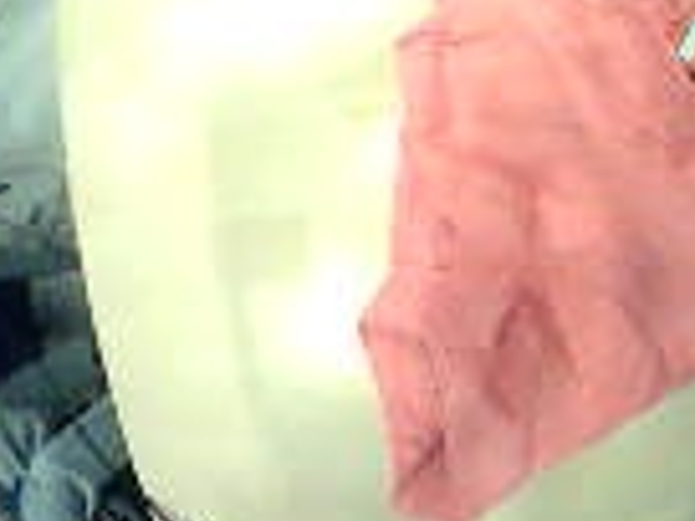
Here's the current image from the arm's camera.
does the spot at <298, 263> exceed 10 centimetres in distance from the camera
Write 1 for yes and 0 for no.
1

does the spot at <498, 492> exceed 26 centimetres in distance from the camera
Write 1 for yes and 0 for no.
0

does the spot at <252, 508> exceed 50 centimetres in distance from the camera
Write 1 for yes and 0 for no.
0

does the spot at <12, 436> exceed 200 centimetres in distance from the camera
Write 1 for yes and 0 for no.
0

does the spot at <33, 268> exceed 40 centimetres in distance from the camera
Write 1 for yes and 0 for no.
1

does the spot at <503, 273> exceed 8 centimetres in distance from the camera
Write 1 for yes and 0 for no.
1

